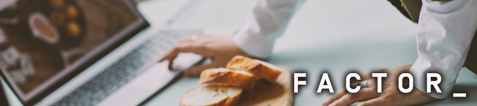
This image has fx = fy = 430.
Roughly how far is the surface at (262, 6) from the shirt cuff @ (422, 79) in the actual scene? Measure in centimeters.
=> 41.0
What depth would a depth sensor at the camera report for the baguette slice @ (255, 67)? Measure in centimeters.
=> 81.1
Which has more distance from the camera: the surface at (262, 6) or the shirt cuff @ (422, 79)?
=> surface at (262, 6)
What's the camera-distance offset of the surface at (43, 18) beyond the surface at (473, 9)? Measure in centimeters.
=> 34.6
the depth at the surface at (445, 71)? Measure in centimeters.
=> 67.3
